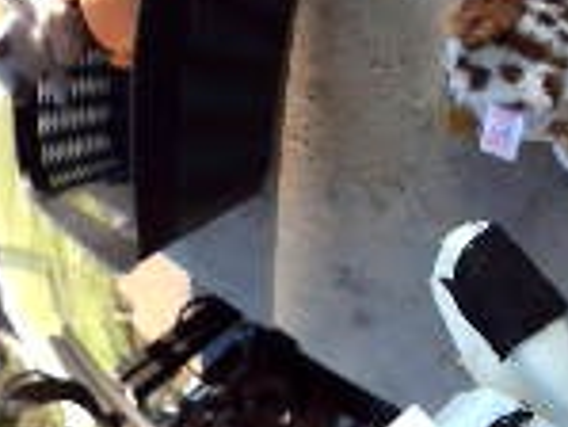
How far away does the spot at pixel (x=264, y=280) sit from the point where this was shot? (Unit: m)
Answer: 0.326
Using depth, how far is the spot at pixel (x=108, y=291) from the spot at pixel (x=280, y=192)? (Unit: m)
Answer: 2.281
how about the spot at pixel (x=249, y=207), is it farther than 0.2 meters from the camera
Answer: Yes.
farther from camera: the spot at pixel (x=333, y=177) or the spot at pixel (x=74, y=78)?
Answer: spot at pixel (x=74, y=78)
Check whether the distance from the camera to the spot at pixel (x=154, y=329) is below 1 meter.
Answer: No.
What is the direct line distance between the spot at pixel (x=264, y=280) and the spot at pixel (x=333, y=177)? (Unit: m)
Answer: 0.152
